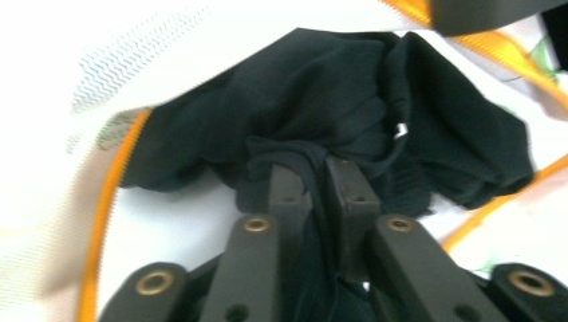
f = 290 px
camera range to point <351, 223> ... 3 inches.
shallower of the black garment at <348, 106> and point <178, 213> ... The black garment at <348, 106>.
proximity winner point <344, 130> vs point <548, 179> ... Point <344, 130>.
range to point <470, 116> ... 6 inches.
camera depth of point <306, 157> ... 4 inches.
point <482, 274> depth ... 7 inches.
